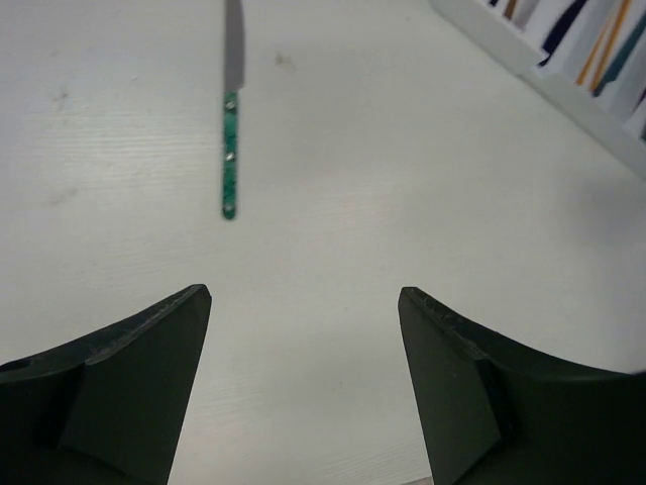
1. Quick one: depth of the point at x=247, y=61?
Its depth is about 36.2 centimetres.
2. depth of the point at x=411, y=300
13.5 centimetres or so.
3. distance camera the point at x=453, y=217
The point at x=453, y=217 sits about 41.4 centimetres away.
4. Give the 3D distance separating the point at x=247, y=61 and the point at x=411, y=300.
Looks like 31.2 centimetres.
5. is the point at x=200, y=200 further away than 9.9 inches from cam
yes
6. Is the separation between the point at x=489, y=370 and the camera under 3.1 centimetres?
no
